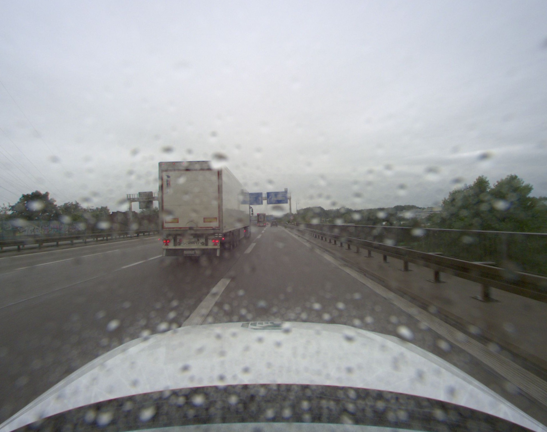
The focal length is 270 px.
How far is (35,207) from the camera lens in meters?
43.6

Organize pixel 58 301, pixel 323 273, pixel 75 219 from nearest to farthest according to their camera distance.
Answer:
pixel 58 301, pixel 323 273, pixel 75 219

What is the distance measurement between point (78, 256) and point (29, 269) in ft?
12.2

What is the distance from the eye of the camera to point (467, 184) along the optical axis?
31590 millimetres

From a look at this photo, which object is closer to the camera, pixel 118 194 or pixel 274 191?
pixel 118 194

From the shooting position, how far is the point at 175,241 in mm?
9798

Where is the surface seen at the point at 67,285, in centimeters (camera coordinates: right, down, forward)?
(-526, 175, 666)

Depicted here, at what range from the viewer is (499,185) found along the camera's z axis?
2889 cm

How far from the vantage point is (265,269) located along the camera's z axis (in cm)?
862

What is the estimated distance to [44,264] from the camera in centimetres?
1018

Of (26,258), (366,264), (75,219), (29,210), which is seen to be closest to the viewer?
(366,264)

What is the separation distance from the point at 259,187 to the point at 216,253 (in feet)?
225

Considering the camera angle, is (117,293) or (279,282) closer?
(117,293)

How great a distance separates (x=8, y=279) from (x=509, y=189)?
3728 centimetres

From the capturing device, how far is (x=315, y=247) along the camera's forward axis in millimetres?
15093

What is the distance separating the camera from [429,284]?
5.82 meters

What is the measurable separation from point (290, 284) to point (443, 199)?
36.4 meters

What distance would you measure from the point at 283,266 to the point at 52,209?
5277 centimetres

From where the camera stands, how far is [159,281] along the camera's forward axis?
6941 mm

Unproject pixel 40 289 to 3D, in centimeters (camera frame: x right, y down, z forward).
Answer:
(-561, 174, 624)

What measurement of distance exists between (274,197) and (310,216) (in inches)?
904

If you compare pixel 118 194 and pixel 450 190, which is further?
pixel 450 190

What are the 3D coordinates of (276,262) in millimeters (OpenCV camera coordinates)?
(73, 1676, 9840)
